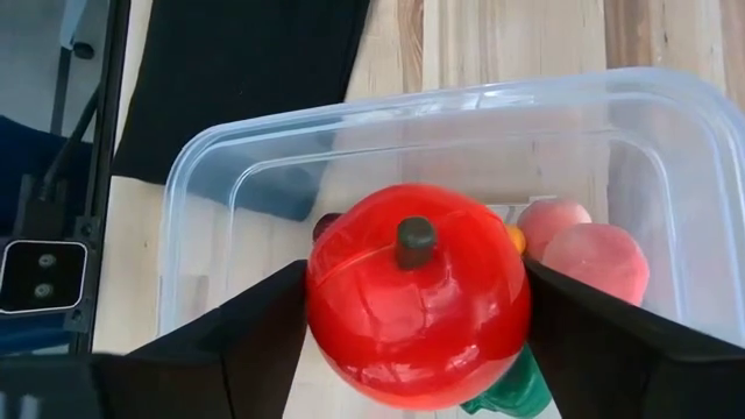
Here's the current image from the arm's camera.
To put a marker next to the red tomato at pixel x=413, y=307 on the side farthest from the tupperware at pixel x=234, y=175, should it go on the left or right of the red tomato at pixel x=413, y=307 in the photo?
Right
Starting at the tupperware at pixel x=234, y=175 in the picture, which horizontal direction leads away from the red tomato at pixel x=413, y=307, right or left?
Left
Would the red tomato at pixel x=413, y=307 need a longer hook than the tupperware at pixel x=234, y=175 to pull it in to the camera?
No
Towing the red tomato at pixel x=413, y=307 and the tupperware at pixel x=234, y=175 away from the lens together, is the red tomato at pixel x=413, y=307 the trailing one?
Yes
